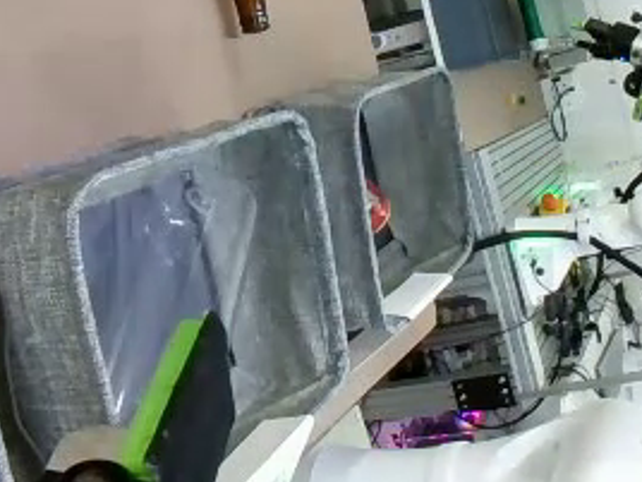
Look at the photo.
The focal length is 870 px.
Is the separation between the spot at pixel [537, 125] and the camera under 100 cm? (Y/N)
N
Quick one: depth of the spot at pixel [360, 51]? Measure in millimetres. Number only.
1044
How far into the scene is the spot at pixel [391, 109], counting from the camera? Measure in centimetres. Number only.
99.0
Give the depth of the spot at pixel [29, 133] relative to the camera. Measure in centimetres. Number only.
54.8
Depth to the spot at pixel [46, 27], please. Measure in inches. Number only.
22.6
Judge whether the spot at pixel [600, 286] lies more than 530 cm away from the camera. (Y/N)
N
